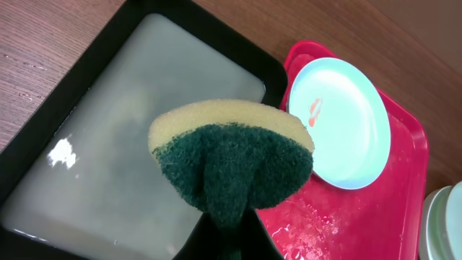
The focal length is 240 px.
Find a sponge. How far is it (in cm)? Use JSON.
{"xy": [232, 147], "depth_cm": 7.2}
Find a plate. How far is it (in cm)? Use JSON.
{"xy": [336, 103], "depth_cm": 34.0}
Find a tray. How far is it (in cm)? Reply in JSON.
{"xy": [333, 223], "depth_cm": 30.0}
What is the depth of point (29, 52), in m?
0.217
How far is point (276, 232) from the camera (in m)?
0.269
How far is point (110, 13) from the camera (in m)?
0.253
